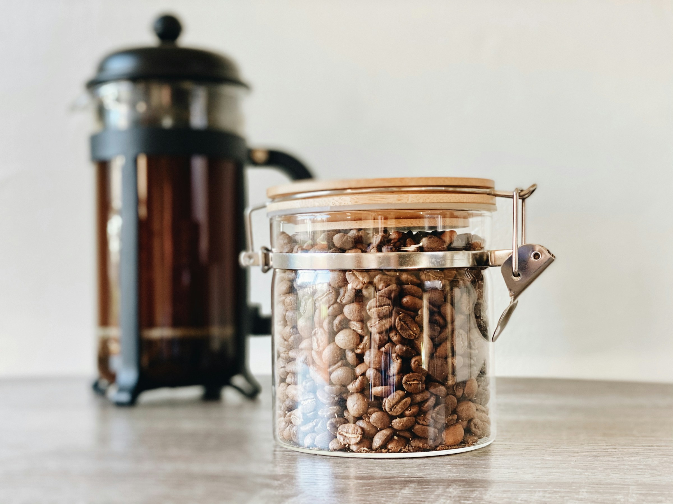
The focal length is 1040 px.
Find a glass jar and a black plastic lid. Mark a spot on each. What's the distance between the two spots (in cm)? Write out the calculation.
Glass jar: pixel (388, 312), depth: about 46.9 cm
Black plastic lid: pixel (167, 61), depth: about 64.1 cm
Difference across the image: about 19.2 cm
Depth difference = 64.1 - 46.9 = 17.2 cm
Total distance = sqrt(difference across the image^2 + depth difference^2) = sqrt(19.2^2 + 17.2^2) = 25.8 cm
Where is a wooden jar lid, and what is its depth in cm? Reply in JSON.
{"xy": [382, 195], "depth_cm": 47.3}
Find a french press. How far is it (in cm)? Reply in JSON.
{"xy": [173, 220], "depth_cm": 64.9}
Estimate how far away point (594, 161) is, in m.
0.726
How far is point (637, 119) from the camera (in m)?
0.719
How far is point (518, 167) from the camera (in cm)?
74.5
